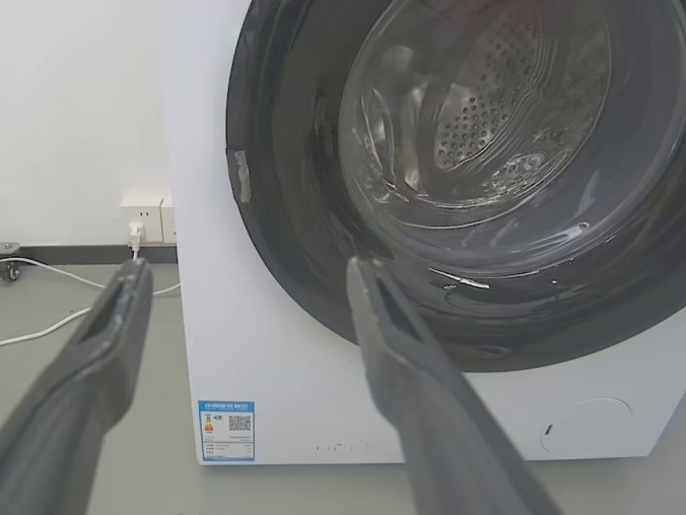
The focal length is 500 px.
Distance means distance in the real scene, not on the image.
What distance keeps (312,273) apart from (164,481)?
40.8cm

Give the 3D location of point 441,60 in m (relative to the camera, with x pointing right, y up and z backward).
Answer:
(0.087, 0.177, -0.459)

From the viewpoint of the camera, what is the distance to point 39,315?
97.1 centimetres

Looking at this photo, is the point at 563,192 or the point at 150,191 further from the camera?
the point at 150,191

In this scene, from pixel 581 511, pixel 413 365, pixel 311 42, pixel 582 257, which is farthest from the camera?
pixel 581 511

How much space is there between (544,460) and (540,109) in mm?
499

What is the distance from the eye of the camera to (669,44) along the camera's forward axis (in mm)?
443

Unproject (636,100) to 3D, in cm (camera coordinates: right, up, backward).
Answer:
(26.3, 14.3, -48.5)

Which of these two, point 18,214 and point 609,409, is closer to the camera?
point 609,409

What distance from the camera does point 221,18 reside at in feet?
1.261

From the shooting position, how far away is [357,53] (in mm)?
418

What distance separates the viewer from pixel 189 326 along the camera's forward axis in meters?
0.535

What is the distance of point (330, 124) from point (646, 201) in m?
0.307

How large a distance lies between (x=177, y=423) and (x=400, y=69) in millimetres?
610

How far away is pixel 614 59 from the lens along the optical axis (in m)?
0.471

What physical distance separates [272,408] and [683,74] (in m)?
0.530

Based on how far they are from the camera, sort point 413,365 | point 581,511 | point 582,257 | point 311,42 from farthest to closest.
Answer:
point 581,511
point 582,257
point 311,42
point 413,365

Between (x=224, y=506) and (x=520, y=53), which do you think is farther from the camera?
(x=224, y=506)

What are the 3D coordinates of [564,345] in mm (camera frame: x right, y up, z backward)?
(222, -89, -546)

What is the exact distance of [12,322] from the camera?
939 millimetres

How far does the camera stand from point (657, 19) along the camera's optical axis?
434mm

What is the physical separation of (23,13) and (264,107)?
31.00 inches

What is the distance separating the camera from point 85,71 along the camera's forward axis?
0.929m
